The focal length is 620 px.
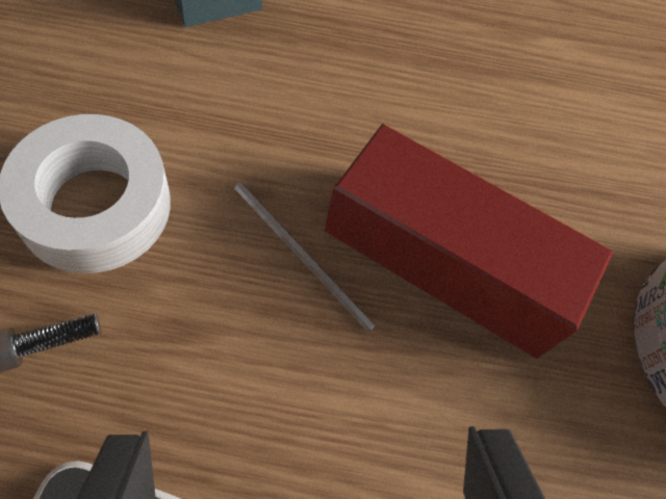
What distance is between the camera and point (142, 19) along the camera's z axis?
27.5cm

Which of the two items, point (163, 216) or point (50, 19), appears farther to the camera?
point (50, 19)

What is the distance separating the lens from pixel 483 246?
0.667ft

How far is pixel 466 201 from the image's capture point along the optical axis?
0.211 m

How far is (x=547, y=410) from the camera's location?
0.216 metres

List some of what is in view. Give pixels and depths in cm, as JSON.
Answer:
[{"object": "block", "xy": [466, 242], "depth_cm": 20.3}, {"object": "bolt", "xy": [37, 341], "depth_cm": 19.7}]

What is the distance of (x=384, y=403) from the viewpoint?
0.210 m

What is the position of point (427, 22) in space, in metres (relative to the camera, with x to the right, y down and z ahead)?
(0.044, -0.106, 0.292)

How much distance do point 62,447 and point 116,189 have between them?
95 millimetres

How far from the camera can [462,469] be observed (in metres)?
0.204

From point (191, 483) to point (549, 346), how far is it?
0.125m

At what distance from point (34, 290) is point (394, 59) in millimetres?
178

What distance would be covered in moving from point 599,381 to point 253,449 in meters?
0.123

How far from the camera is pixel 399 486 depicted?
199 millimetres

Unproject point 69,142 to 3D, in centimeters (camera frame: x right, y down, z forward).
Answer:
(-9.5, -3.8, 22.0)

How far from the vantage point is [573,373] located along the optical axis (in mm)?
223
